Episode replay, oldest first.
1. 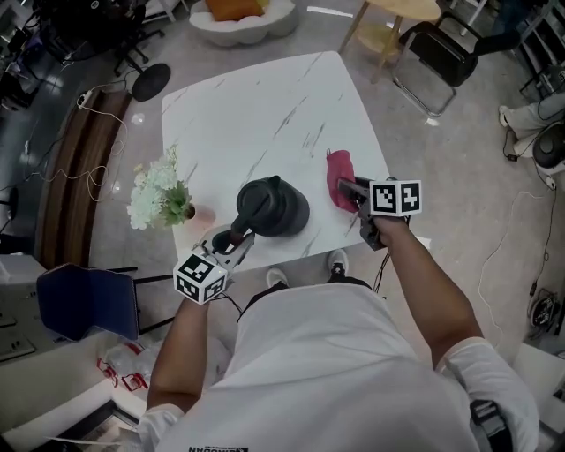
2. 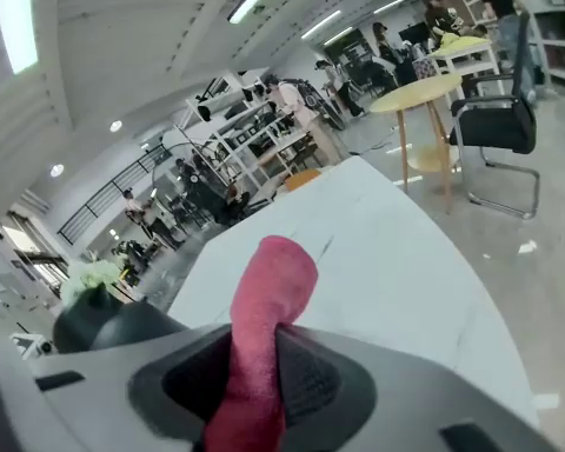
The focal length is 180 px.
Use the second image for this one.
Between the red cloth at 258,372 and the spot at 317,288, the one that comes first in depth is the red cloth at 258,372.
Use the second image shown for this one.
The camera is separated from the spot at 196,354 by 6.1 cm.
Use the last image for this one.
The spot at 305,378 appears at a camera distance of 7.1 cm.
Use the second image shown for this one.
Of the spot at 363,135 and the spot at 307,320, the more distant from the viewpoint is the spot at 363,135.
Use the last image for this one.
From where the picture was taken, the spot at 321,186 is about 52.1 cm away.
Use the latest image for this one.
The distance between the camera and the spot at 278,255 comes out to 11.6 cm.
